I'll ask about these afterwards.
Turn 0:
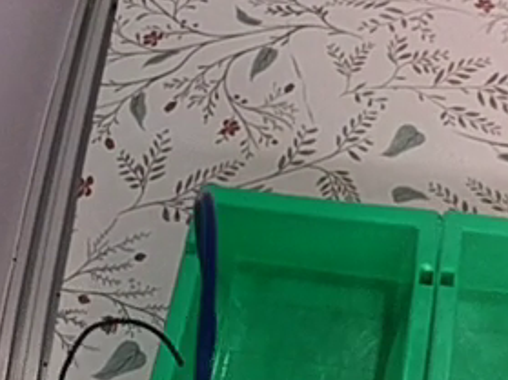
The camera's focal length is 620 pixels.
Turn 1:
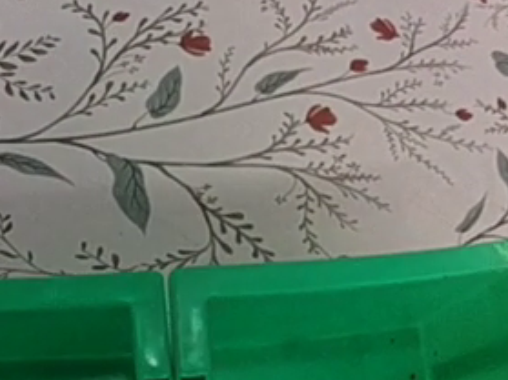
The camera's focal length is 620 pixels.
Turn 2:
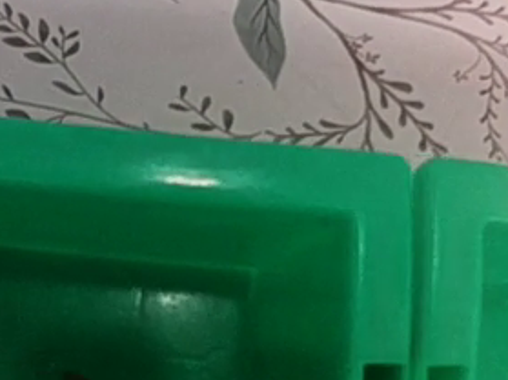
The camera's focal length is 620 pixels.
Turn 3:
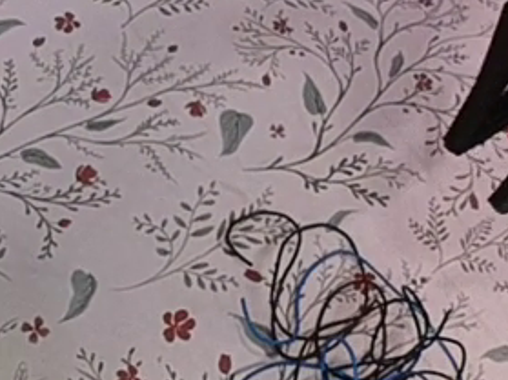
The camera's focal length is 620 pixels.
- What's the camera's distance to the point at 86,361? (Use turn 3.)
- 274 mm.
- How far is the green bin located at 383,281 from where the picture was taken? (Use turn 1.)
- 182 mm.
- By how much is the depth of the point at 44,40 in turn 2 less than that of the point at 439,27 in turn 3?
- 284 mm.
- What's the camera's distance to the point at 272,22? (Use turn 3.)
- 408 mm.
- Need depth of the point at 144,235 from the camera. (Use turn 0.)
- 392 mm.
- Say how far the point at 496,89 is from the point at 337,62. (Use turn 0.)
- 115 mm.
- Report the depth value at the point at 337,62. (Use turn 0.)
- 436 mm.
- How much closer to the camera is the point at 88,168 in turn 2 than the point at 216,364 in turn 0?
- 259 mm.
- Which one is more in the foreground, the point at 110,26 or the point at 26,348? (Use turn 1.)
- The point at 26,348.
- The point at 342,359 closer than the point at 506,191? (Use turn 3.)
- No.
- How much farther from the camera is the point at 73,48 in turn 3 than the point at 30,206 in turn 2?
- 258 mm.
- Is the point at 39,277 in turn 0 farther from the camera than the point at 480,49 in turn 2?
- Yes.
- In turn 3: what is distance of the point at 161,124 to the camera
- 346 mm.
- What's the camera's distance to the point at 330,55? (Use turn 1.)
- 318 mm.
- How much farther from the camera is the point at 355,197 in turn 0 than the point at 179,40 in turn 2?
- 211 mm.
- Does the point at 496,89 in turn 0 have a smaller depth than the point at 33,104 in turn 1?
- No.
